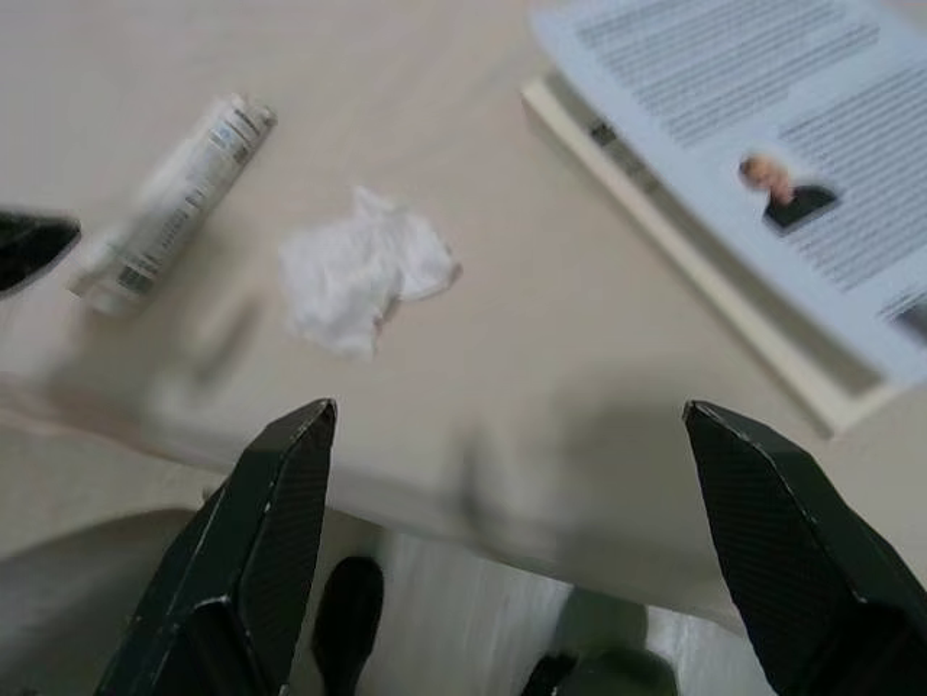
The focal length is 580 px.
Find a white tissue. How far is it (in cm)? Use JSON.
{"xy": [349, 267], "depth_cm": 27.6}
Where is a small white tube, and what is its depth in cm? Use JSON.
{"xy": [123, 261], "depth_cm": 29.1}
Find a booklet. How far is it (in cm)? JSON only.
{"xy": [777, 115], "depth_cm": 24.4}
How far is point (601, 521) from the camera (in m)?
0.236
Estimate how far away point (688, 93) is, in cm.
25.6
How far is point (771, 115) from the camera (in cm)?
24.5
